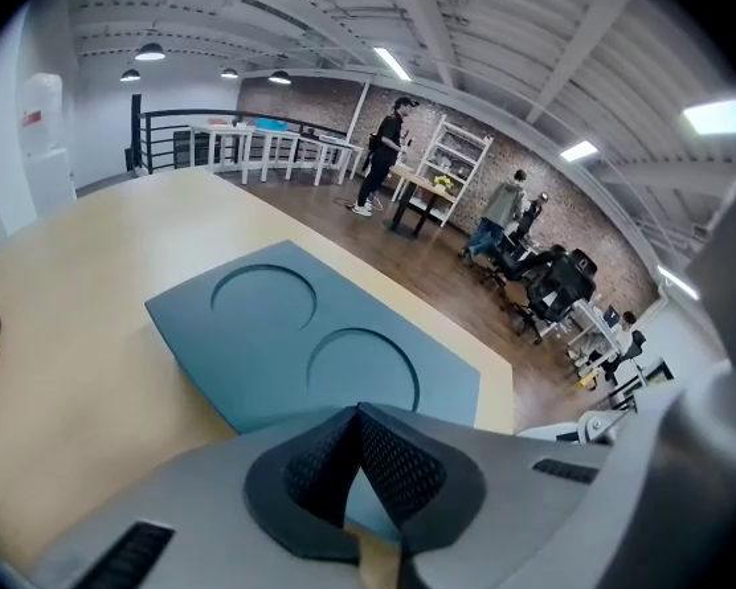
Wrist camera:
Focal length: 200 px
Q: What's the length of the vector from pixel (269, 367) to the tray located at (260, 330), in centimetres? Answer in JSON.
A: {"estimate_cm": 2.7}
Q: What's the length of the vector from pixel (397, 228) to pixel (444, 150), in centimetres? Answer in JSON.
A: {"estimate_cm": 232.5}
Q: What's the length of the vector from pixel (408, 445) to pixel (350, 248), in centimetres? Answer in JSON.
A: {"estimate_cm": 207.2}
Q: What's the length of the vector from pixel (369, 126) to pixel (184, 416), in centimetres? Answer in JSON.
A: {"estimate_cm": 543.1}
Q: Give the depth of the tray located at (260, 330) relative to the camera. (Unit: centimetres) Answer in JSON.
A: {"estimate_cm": 11.8}
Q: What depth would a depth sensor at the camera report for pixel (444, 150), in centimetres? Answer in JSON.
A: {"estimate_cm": 354.2}
